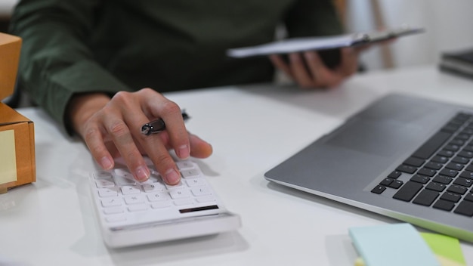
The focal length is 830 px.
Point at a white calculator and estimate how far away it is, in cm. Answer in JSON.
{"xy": [157, 207], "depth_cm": 66.7}
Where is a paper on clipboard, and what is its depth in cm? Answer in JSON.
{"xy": [320, 43], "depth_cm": 101.0}
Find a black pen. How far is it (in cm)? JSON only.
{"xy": [159, 125], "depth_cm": 74.8}
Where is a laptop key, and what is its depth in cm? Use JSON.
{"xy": [408, 191], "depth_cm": 70.4}
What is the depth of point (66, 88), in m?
0.866
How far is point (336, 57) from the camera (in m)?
1.100
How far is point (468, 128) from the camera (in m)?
0.870
